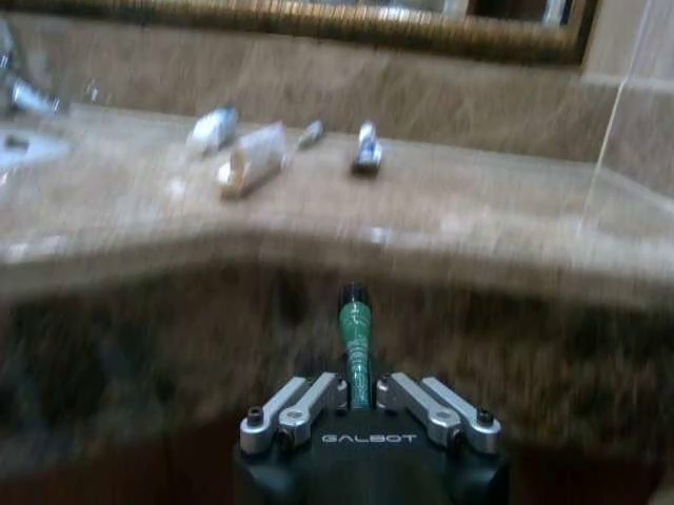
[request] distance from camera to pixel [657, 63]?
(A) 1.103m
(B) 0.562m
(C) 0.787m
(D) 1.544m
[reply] B
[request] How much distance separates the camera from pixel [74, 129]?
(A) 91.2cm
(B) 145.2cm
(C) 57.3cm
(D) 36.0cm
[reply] C
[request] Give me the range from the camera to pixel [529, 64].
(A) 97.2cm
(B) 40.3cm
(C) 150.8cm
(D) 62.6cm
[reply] D
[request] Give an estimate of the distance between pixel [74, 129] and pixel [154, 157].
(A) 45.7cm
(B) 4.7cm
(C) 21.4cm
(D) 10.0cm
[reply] C
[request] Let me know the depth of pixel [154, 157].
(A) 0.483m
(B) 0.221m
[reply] A
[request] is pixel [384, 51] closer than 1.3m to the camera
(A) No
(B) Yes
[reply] B
